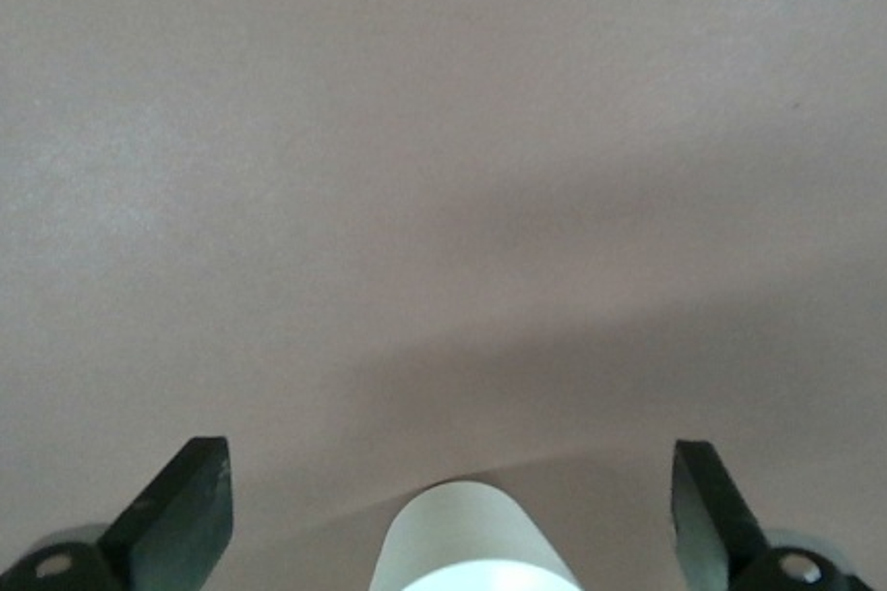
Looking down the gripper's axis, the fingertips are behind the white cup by 33 millimetres.
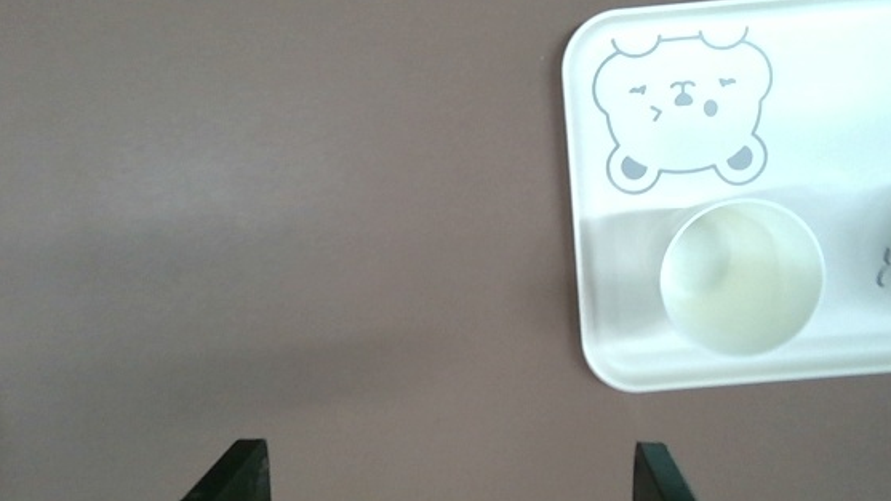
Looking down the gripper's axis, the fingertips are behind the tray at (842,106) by 204 millimetres.
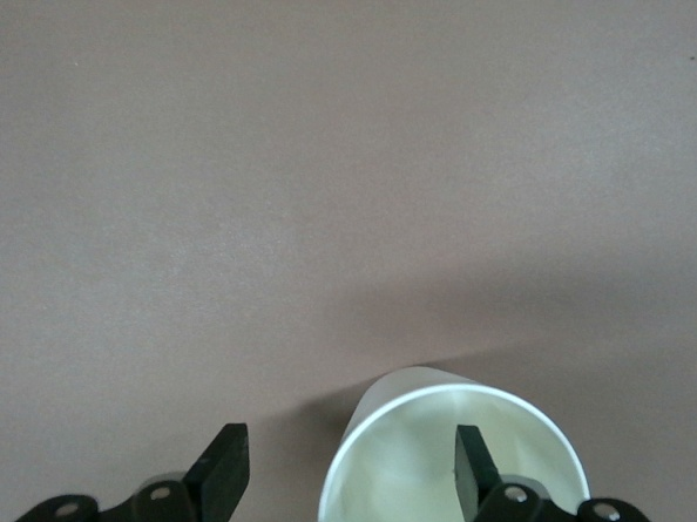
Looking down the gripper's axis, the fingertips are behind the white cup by 27 millimetres.
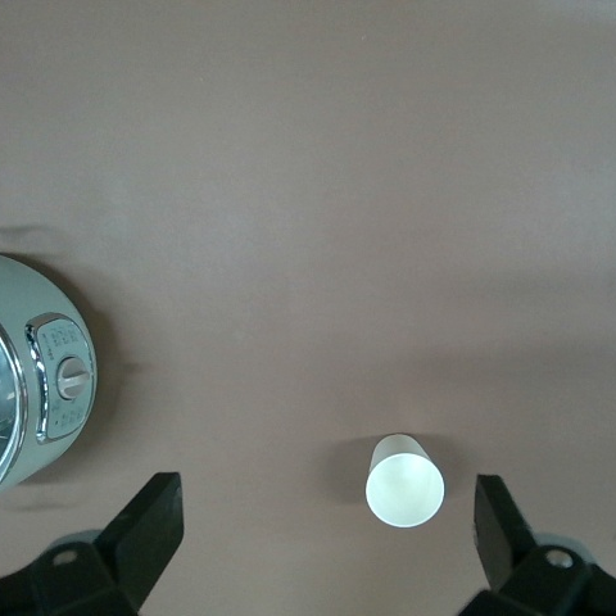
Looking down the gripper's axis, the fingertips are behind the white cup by 313 millimetres.
